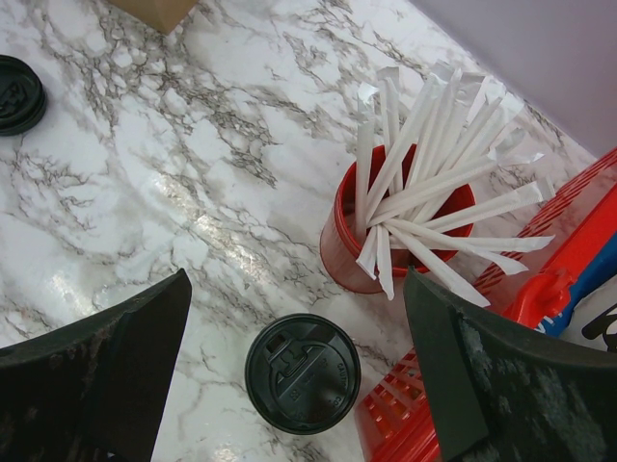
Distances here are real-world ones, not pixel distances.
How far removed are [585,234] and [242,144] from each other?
358 millimetres

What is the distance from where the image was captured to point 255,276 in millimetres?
417

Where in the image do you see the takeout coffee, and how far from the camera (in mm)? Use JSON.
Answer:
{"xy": [301, 373], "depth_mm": 286}

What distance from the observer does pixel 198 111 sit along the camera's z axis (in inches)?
18.22

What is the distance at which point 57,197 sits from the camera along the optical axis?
423mm

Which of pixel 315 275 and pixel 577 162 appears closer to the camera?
pixel 315 275

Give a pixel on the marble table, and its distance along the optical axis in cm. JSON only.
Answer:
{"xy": [146, 192], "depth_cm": 43.2}

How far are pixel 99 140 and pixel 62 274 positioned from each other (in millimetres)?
161

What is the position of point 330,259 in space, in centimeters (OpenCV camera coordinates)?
(1.9, 2.7, 38.8)

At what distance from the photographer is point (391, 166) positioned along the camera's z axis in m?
0.303

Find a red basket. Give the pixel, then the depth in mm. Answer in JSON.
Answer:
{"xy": [569, 261], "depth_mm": 199}

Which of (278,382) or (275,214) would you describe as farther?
(275,214)

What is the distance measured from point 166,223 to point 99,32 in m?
0.276

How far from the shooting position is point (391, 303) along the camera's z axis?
421 millimetres

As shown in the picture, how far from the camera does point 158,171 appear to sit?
0.439 meters

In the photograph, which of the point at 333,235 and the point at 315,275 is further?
the point at 315,275

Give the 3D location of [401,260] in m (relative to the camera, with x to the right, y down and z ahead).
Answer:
(0.081, 0.024, 0.338)

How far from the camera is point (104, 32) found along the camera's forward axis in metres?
0.481

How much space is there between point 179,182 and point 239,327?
0.180 m

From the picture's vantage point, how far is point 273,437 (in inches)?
14.88
